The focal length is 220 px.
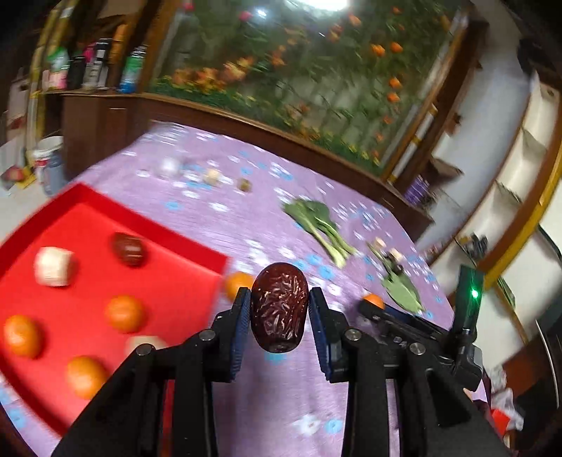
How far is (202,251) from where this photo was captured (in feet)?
0.729

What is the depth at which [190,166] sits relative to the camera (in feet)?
1.311

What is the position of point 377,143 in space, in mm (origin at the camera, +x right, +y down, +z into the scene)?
(701, -677, 1346)

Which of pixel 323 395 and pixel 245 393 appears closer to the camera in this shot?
pixel 245 393

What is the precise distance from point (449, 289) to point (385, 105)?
1.375 meters

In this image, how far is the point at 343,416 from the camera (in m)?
0.157

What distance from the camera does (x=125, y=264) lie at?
0.603ft

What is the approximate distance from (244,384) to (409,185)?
1.737m

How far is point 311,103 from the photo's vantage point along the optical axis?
1165 mm

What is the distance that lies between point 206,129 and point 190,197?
1.019 meters

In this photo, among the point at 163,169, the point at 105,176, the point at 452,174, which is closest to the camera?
the point at 105,176

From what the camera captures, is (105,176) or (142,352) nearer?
(142,352)

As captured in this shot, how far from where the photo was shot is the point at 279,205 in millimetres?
431

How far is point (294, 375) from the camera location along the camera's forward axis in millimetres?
182

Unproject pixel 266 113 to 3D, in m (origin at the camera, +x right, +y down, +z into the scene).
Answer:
(-0.083, -0.760, 1.174)

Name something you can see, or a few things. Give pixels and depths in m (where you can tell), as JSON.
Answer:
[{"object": "red tray", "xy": [153, 258], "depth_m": 0.209}, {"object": "wrinkled dark red date", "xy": [279, 316], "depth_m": 0.103}, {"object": "white chunk", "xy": [54, 265]}]

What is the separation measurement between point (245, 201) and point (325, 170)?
109.7 centimetres

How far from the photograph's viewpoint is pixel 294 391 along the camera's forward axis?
6.63 inches
